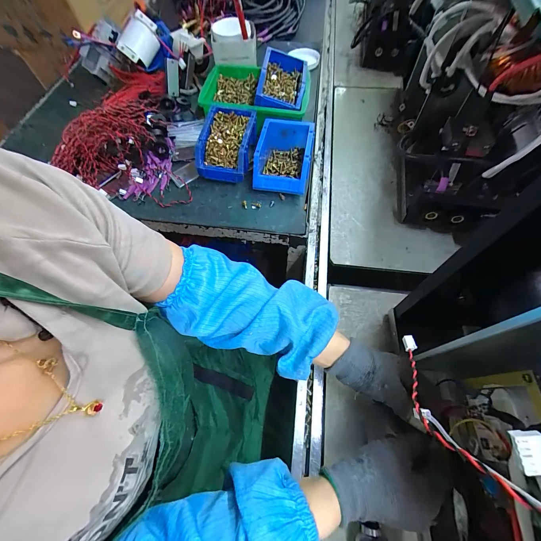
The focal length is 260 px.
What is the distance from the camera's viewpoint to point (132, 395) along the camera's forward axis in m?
0.224

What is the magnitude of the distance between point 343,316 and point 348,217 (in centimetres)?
22.4

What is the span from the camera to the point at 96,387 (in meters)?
0.201

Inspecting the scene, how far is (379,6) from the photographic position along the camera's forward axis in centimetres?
89.7

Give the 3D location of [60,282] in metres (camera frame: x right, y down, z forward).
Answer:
(-0.152, 0.009, 0.188)

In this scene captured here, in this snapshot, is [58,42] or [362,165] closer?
[362,165]

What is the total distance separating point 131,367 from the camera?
8.93 inches

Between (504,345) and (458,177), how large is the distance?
39.3 cm

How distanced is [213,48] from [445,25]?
50.2cm

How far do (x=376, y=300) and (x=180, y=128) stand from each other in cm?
58.5

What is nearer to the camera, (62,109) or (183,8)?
(62,109)

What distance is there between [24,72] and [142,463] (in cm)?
150.5

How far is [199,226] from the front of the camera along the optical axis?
0.522 meters

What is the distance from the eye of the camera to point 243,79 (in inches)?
26.24

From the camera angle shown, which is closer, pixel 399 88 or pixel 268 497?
pixel 268 497

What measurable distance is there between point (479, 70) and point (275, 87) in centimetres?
40.2

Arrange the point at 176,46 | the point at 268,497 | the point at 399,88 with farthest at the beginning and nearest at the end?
the point at 399,88
the point at 176,46
the point at 268,497

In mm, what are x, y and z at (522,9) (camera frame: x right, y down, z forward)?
(339, -351, 350)

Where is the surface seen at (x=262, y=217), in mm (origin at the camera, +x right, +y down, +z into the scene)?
(-16, -109, 534)

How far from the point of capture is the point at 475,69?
456 mm

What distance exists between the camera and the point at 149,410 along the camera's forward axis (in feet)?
0.762

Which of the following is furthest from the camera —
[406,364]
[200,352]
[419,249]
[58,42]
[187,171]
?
[58,42]

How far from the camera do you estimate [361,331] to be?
1.453ft
